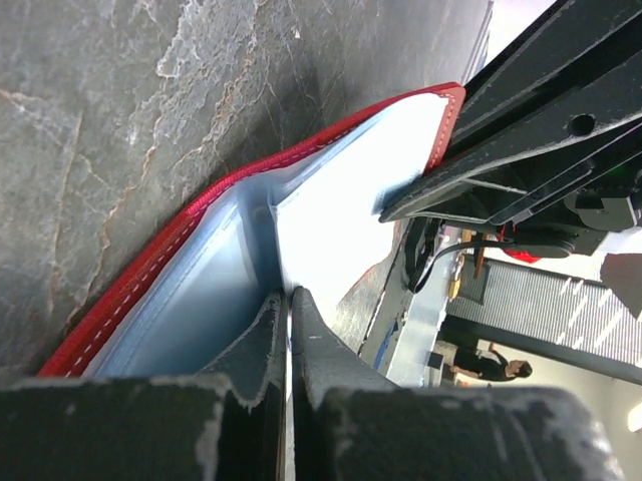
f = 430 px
**Question:** Is it the surface at column 102, row 228 or the surface at column 326, row 38 that's farther from the camera?
**Answer:** the surface at column 326, row 38

**Question:** Which has the larger depth value, the surface at column 473, row 115 or the surface at column 204, row 21?
**Answer:** the surface at column 473, row 115

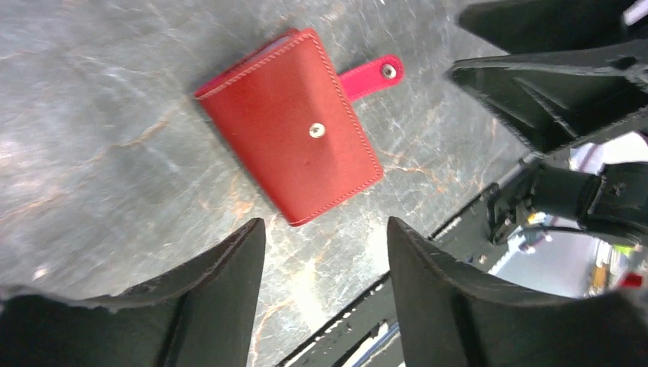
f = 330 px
**Question:** Is it the surface at column 209, row 310 or the surface at column 250, row 121 that's farther from the camera?
**Answer:** the surface at column 250, row 121

**Question:** Which has the larger depth value, the surface at column 411, row 212 or the surface at column 556, row 147?
**Answer:** the surface at column 411, row 212

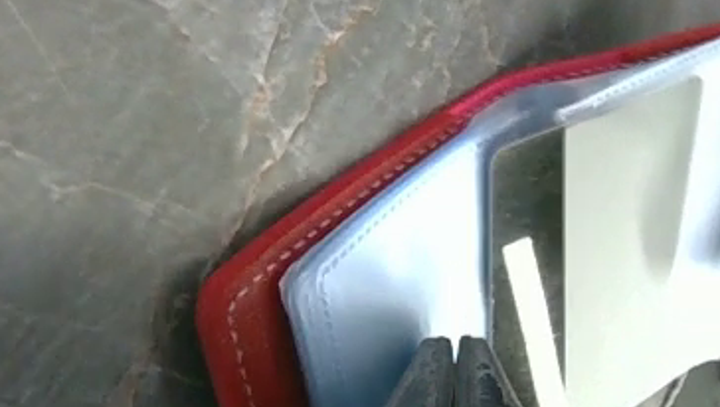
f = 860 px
**Question:** Is it the surface at column 533, row 166 or the surface at column 311, row 186 that's farther from the camera?
**Answer:** the surface at column 533, row 166

**Question:** Which has the larger depth value, the surface at column 4, row 265 or the surface at column 246, row 293?
**Answer:** the surface at column 246, row 293

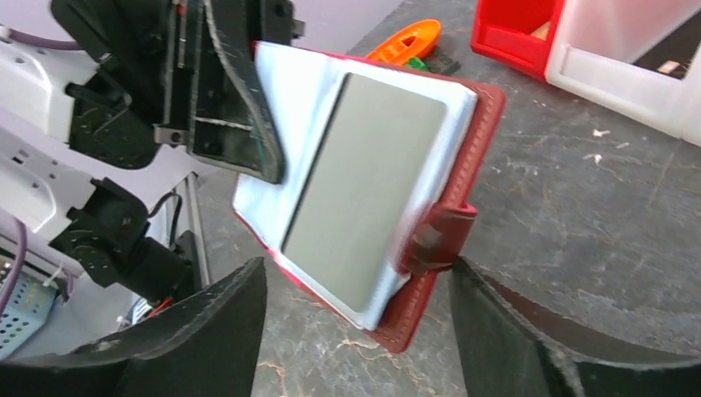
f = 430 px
**Question:** Is it the surface at column 333, row 46 or the surface at column 309, row 183 that's farther from the camera?
**Answer:** the surface at column 333, row 46

**Question:** Which has the larger depth value, the surface at column 338, row 273 or the surface at column 100, row 311?
**Answer:** the surface at column 100, row 311

